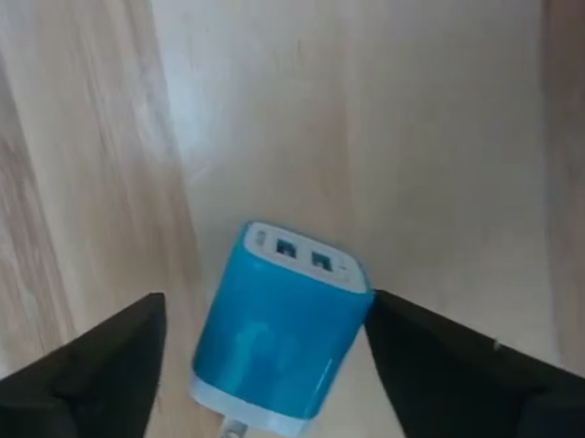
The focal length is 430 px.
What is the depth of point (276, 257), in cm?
9.2
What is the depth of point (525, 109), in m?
0.10
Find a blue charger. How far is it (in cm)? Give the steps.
Pixel: (291, 302)
Edge pixels: (207, 320), (337, 368)
Size in pixels = √((337 − 207)² + (368 − 320)²) = 139 px
Real size ≈ 3.0 cm
Depth = focal length × real size / size in pixels = 430 × 3.0 / 139 = 9.3 cm
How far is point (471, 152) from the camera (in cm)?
10.5
